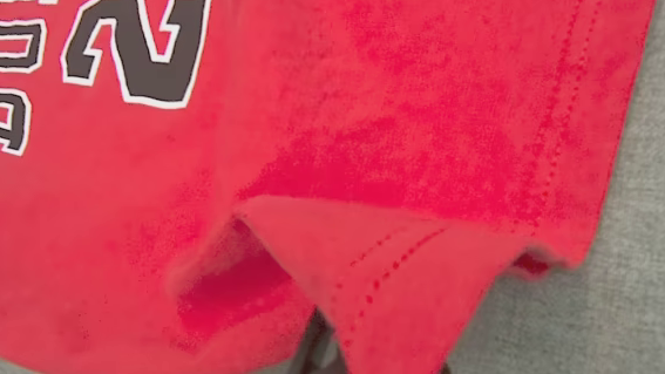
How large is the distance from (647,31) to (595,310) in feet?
0.207

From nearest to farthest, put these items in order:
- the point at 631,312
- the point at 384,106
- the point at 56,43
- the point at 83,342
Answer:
the point at 631,312
the point at 384,106
the point at 83,342
the point at 56,43

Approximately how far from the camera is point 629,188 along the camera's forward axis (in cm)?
12.1

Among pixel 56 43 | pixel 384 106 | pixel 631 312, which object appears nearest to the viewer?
pixel 631 312

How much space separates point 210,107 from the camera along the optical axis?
0.185m

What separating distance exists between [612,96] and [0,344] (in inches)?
8.39

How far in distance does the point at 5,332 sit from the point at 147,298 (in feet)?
0.228

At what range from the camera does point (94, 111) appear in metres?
0.216

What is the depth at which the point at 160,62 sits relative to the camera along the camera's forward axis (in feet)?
0.671

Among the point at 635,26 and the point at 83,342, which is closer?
the point at 635,26

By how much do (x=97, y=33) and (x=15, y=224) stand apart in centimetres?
7.8

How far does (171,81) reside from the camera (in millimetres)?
199

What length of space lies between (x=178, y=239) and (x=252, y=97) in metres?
0.049

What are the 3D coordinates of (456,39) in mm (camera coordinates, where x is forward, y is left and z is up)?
(151, -32, 37)

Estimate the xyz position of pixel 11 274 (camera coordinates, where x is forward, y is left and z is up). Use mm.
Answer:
(212, 118, -32)

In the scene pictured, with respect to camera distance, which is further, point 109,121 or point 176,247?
point 109,121

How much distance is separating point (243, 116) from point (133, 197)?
0.054 m

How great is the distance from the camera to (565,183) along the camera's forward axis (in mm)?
129

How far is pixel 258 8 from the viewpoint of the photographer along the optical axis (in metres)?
0.171

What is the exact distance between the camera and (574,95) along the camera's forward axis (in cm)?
13.4

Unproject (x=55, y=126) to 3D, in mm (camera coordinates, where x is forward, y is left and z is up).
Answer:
(225, 105, 23)

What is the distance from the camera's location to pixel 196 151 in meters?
0.184
